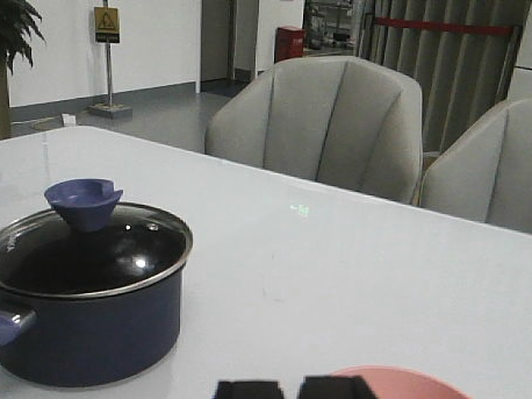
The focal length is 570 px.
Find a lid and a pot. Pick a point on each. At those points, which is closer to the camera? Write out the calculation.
Lid: pixel (44, 255), depth ~ 47.3 cm
Pot: pixel (70, 319), depth ~ 41.0 cm
Compare the depths: 41.0 < 47.3
Closer: pot
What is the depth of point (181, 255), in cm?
48.2
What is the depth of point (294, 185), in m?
0.956
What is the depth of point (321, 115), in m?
1.264
